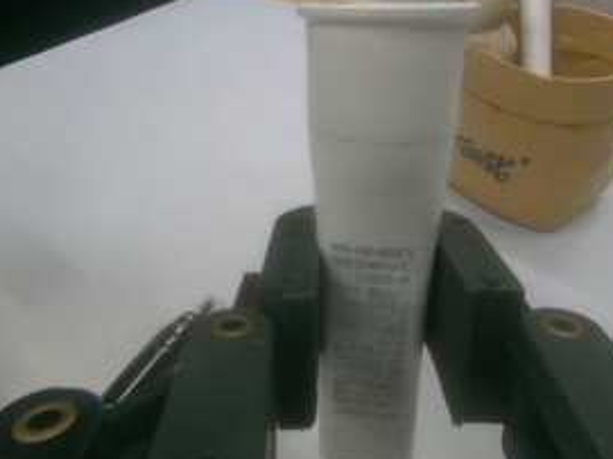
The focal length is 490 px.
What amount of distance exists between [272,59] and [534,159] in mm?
255

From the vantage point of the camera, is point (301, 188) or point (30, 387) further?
point (301, 188)

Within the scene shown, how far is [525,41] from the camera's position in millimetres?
210

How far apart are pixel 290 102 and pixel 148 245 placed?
0.148 meters

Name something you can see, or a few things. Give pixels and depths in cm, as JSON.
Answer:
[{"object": "basket", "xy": [550, 125], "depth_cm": 18.5}]

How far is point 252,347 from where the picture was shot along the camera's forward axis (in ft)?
0.218

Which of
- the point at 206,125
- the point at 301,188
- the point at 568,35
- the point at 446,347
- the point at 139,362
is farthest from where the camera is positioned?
the point at 206,125

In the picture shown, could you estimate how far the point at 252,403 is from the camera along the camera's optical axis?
56 millimetres

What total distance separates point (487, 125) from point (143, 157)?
8.05 inches

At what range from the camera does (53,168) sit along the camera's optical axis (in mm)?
309

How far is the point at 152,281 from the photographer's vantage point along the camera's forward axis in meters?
0.229

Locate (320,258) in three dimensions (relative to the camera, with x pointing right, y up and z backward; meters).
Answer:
(0.002, -0.005, -0.085)

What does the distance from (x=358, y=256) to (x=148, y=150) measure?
0.855 ft

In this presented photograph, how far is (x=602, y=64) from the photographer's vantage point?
21.1 centimetres

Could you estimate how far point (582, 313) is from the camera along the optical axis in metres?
0.190

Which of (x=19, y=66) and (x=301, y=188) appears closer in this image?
(x=301, y=188)

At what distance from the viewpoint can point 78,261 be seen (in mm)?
244

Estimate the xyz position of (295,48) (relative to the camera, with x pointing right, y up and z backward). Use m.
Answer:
(-0.009, 0.151, -0.405)
